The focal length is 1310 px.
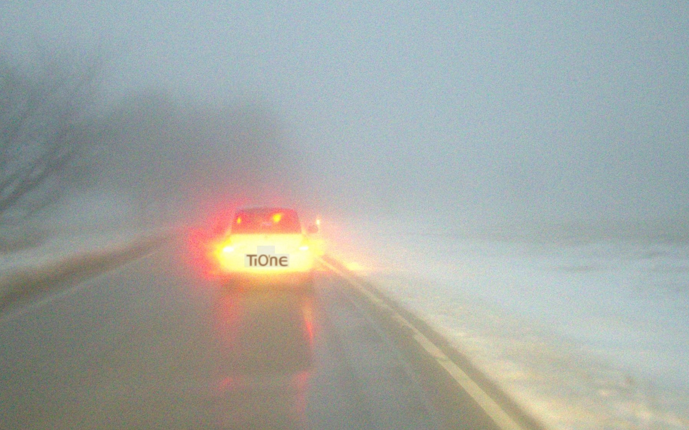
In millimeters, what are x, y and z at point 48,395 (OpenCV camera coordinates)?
(-2271, 1376, 10011)

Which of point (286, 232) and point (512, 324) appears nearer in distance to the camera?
point (512, 324)

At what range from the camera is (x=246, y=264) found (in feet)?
68.3

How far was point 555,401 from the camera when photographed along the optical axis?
9396mm

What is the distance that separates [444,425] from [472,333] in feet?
18.3

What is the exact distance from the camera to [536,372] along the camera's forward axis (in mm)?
11047

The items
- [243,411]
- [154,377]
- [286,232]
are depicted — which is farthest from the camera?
[286,232]

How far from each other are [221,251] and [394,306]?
3978 millimetres

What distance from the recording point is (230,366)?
1168cm

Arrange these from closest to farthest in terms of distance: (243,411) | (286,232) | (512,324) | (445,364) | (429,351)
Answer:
1. (243,411)
2. (445,364)
3. (429,351)
4. (512,324)
5. (286,232)

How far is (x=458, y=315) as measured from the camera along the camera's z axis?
16.7 meters

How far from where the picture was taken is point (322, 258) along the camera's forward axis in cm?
2095

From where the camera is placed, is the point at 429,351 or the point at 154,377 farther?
the point at 429,351

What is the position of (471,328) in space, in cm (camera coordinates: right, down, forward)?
(144, 129, 1491)

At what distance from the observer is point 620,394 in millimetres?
10166

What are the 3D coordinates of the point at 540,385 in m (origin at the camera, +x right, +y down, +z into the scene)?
(1.57, 1.36, 10.48)

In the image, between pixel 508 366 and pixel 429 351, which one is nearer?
pixel 508 366

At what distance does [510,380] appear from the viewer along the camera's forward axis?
34.9 ft

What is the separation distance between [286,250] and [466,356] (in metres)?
8.74

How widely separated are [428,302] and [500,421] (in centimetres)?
1016

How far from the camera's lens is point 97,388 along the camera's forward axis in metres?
10.4

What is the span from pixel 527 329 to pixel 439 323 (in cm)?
107

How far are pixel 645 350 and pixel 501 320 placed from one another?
3037 mm
